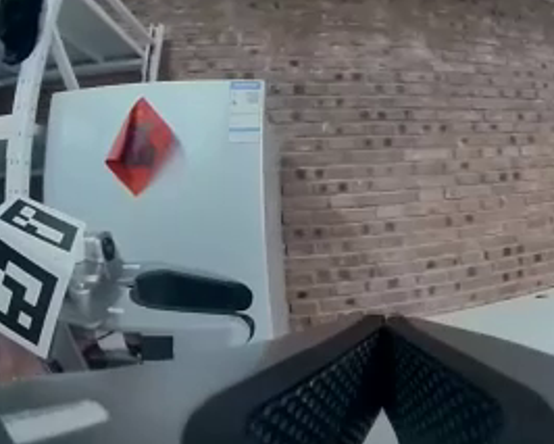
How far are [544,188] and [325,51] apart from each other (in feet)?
3.985

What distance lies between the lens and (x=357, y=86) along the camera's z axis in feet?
3.915

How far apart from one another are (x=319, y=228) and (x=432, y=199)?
18.88 inches

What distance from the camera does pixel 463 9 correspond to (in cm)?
110.7

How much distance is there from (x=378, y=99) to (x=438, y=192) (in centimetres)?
47.5

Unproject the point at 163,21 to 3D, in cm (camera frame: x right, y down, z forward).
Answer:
(-56.0, -84.5, 128.2)

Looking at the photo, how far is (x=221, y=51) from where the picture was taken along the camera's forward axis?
49.43 inches

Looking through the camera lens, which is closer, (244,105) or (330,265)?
(244,105)

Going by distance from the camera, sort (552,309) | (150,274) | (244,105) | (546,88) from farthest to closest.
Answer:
(546,88)
(552,309)
(244,105)
(150,274)

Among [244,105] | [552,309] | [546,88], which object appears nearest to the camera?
[244,105]

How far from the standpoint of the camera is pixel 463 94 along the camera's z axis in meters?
1.136

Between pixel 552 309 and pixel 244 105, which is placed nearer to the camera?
pixel 244 105

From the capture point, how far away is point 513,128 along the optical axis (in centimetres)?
111.0

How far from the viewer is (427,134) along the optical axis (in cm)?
116.7

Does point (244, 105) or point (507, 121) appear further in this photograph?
point (507, 121)

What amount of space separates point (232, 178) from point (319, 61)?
83.8 centimetres

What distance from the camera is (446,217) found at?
46.30 inches

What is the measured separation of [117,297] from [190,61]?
1281mm

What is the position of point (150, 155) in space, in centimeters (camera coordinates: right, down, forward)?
(-26.0, -12.7, 65.5)

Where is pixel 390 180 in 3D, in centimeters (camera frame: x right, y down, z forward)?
(44.6, -16.2, 119.8)

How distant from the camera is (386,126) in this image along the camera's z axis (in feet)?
3.897

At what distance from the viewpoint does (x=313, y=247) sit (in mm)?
1246

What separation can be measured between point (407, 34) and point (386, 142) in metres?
0.528
